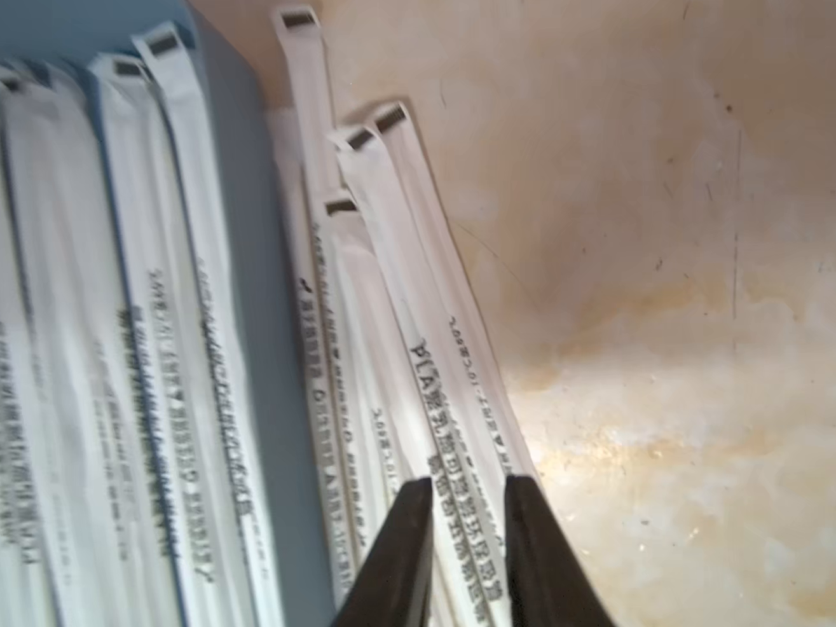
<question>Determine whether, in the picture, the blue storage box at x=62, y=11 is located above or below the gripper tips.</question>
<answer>above</answer>
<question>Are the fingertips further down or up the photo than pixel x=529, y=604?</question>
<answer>up</answer>
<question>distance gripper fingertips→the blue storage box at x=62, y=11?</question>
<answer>17.8 centimetres</answer>
